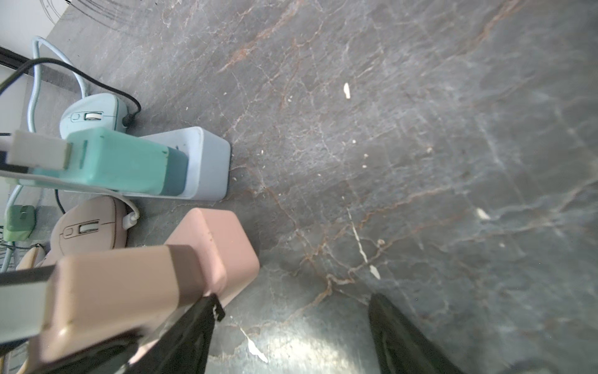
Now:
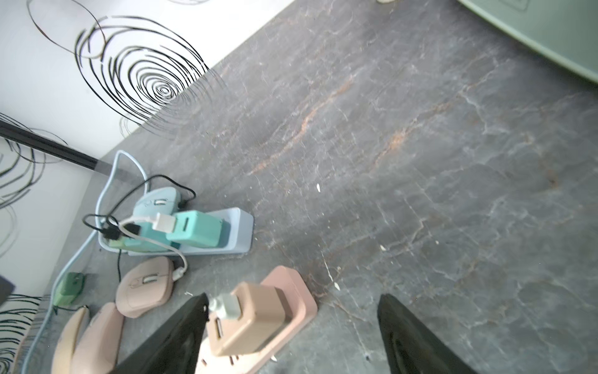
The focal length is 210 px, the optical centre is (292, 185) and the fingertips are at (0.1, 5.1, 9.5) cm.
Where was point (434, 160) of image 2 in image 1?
out of view
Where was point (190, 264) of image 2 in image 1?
[145, 208]
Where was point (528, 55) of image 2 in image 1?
out of view
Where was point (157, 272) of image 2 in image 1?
[97, 219]
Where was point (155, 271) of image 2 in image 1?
[96, 217]
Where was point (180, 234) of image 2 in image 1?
[77, 173]
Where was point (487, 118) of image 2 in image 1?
out of view
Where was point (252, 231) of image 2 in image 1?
[229, 166]
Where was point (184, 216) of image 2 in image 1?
[82, 139]
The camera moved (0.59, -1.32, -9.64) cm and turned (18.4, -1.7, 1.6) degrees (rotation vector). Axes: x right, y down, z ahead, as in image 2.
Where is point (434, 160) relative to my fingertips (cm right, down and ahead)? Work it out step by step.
In image 1: out of view, so can't triangulate
Depth ≈ 17.4 cm
Right of the camera = (x − centre x) × depth / focal length = (434 − 292) × 17.4 / 210 = 11.8 cm
Down from the camera = (y − centre y) × depth / focal length = (160 − 185) × 17.4 / 210 = -2.1 cm
From the fingertips = (right, down, depth) − fingertips = (11.8, -2.1, 17.4) − (0.1, 5.1, 9.5) = (11.7, -7.2, 7.9) cm
If I closed now, would that point be between the fingertips? no
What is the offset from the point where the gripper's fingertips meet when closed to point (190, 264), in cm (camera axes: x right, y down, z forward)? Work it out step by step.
In image 1: (145, 208)
Lens distortion: small
Without the rotation = (145, 208) rotated by (-18.4, 1.7, -1.6) degrees = (142, 285)
Shift in x = 142 − 190 = -48 px
Pixels from centre = 142 − 292 = -150 px
Depth = (focal length × move right − pixels from centre × move ahead) / shift = (210 × 0.59 − (-150) × (-9.64)) / (-48) = (123.9 − 1446) / (-48) = -1322.1 / (-48) = 27.5 cm
Right of the camera ≈ -13.4 cm
Down from the camera ≈ 9.6 cm
From the fingertips = (right, down, depth) − fingertips = (-13.4, 9.6, 27.5) − (0.1, 5.1, 9.5) = (-13.5, 4.5, 18.0) cm
If I closed now, would that point be between the fingertips? no
